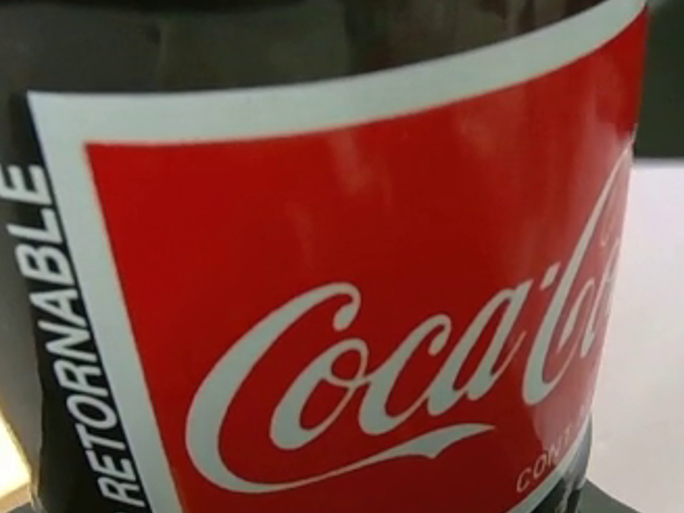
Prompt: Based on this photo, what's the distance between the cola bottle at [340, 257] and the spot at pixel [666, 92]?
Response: 0.119 meters

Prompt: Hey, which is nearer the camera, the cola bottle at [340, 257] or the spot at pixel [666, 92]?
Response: the cola bottle at [340, 257]

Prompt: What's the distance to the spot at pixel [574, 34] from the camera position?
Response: 0.058 meters

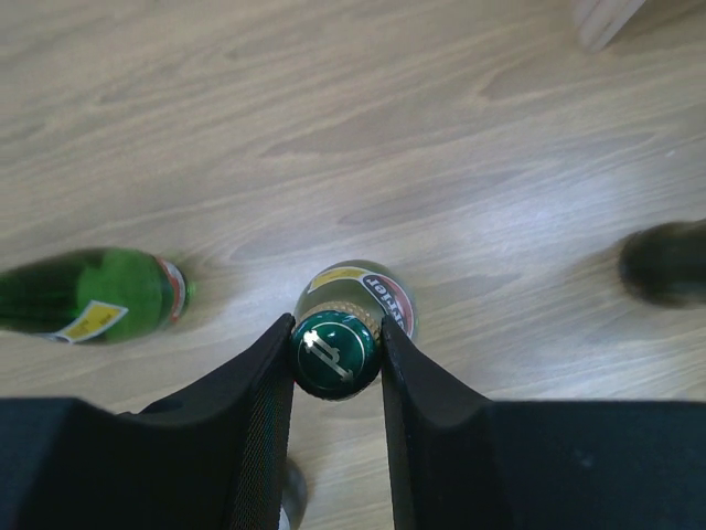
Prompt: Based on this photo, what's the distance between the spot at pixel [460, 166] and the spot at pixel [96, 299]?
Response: 0.277 meters

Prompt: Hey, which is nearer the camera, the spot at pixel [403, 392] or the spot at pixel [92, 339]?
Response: the spot at pixel [403, 392]

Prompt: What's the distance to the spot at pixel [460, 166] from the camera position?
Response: 0.351 meters

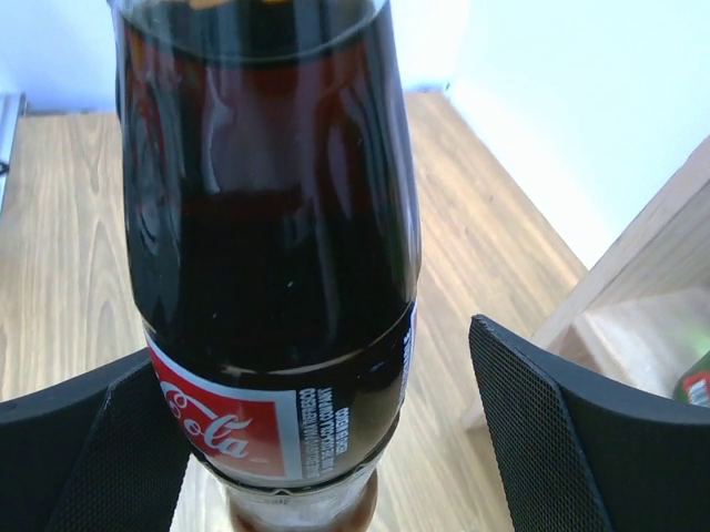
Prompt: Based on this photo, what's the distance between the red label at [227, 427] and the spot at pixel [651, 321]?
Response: 0.270 meters

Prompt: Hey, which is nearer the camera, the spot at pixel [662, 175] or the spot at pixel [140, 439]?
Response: the spot at pixel [140, 439]

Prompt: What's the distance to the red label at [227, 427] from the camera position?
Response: 0.082 meters

